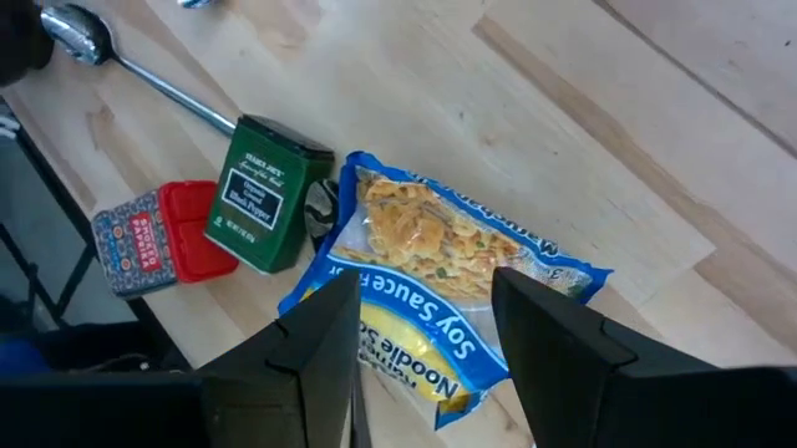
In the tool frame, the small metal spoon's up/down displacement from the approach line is 89 mm up.
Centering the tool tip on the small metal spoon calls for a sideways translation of 259 mm to the left.
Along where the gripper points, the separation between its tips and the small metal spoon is 245 mm.
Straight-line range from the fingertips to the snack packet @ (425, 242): 73 mm.
